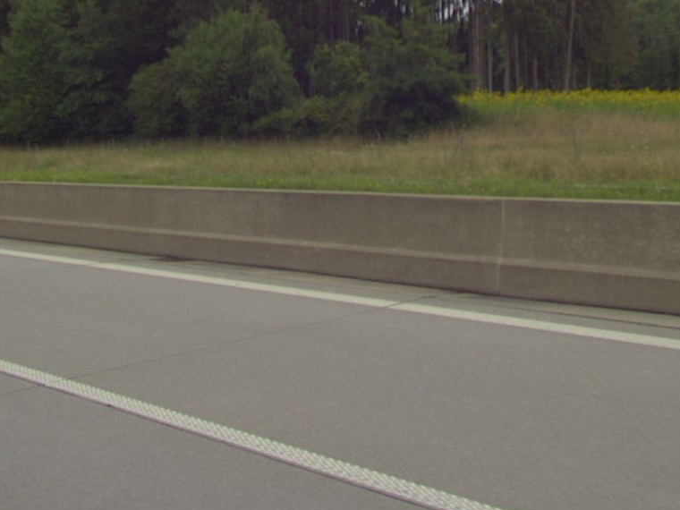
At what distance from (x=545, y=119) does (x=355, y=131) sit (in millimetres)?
11117

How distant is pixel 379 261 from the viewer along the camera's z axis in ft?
33.7

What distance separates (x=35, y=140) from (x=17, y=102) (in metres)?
3.37

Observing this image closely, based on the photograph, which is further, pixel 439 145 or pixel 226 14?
pixel 226 14

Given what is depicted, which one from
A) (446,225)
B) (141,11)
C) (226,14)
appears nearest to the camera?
(446,225)

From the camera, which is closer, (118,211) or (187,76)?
(118,211)

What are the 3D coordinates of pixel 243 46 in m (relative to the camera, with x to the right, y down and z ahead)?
(-6.35, -13.18, 57.09)

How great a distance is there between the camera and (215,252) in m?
12.2

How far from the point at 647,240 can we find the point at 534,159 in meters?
27.0

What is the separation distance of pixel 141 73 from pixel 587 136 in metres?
34.1

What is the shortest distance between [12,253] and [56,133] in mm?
61766

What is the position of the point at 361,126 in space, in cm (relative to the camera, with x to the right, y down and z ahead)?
(123, -738, 5246)

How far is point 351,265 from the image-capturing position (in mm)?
10569

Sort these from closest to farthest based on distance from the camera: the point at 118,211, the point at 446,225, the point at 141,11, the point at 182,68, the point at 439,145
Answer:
1. the point at 446,225
2. the point at 118,211
3. the point at 439,145
4. the point at 182,68
5. the point at 141,11

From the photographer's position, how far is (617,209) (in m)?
8.50

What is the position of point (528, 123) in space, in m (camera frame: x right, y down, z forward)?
(10.41, -7.12, 49.30)

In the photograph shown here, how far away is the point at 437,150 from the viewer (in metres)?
45.4

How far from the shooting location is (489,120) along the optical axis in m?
50.7

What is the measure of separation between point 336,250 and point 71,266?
3.62m

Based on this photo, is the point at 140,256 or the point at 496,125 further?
the point at 496,125

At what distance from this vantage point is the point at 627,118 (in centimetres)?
4727

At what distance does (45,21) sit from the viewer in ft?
233

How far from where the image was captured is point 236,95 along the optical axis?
61279mm
